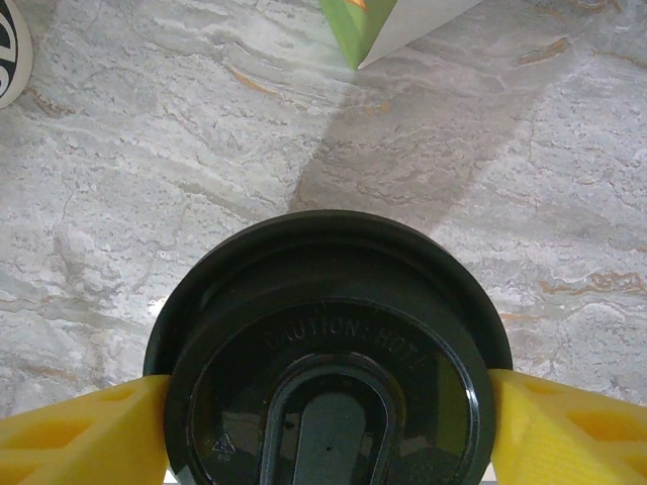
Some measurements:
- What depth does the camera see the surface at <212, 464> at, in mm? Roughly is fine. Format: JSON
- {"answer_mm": 83}
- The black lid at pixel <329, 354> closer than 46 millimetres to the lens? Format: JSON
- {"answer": false}
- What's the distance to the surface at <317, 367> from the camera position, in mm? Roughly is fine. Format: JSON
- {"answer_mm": 77}
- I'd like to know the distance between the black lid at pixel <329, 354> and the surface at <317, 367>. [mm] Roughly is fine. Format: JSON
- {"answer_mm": 3}
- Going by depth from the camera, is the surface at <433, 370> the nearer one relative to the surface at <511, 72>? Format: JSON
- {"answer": true}
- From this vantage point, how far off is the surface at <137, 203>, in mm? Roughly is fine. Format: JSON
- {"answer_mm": 192}
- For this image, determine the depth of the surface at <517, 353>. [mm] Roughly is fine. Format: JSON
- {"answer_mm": 214}
